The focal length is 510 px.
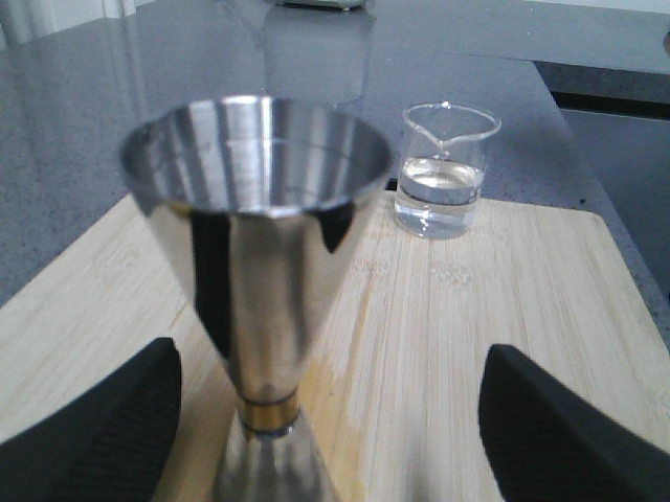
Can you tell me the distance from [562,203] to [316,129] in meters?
0.310

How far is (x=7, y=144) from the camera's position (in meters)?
0.392

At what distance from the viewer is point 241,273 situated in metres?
0.079

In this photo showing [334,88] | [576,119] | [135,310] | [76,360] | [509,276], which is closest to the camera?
[76,360]

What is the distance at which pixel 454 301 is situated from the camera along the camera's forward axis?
237mm

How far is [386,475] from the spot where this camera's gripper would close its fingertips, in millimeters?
68

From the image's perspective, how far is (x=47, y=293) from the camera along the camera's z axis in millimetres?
226

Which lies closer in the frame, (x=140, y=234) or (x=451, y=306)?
(x=451, y=306)

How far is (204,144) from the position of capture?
0.101m

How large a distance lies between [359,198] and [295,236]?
0.011 metres

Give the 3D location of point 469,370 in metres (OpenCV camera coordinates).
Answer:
(0.052, 0.055, 0.202)

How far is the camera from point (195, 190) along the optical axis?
100mm

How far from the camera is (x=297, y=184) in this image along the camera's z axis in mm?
106

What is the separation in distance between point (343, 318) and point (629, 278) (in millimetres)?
149

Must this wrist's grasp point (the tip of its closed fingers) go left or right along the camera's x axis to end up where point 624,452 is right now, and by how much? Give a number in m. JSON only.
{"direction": "right", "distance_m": 0.042}

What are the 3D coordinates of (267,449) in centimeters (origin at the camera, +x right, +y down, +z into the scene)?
(-1.6, 5.2, 12.2)

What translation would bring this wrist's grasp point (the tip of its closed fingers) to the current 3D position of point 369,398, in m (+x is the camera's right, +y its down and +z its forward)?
(0.013, 0.029, 0.072)

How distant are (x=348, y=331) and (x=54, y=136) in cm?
31.9

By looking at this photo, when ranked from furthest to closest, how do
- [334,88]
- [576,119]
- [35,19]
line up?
[576,119] > [35,19] > [334,88]

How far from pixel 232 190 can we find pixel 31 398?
13.1 cm

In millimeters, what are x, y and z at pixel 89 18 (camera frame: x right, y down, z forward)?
(-351, -302, 744)

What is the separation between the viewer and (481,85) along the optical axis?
0.597m

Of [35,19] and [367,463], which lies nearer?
[367,463]

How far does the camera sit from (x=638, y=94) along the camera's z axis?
71.5cm

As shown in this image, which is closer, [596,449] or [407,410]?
[596,449]

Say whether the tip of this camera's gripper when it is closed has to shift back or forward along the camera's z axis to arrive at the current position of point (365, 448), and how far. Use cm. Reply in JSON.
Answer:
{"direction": "forward", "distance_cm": 5.6}

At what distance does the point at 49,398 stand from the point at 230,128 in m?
0.137
